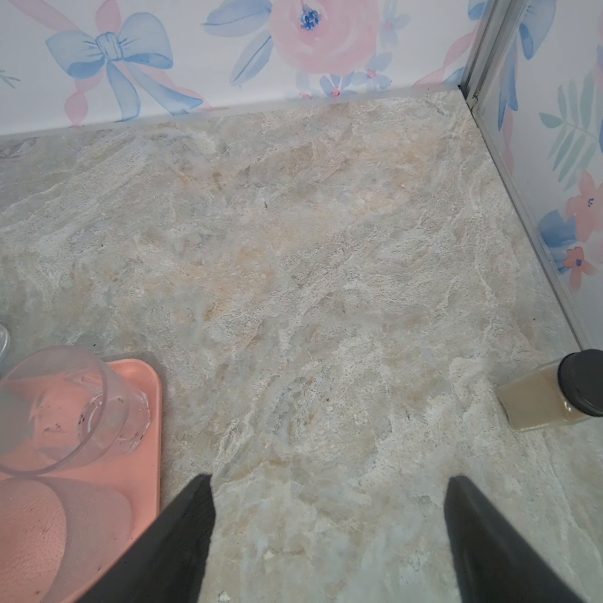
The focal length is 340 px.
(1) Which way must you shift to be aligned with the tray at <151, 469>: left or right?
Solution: Pretty sure it's left.
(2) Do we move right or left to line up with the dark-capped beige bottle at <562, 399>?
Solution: For the dark-capped beige bottle at <562, 399>, it's right.
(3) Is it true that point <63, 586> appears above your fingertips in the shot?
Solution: No.
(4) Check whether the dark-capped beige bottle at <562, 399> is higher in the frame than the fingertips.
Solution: Yes.
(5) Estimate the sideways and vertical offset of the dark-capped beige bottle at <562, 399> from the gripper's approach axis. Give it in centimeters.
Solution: The gripper should go 17.1 cm right and 8.3 cm down.
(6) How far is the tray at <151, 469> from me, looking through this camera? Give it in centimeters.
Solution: Maybe 30.3 cm.
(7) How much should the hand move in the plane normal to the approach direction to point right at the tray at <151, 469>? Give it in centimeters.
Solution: The alignment correction needed for the tray at <151, 469> in the end effector's frame is 15.7 cm left and 17.5 cm down.
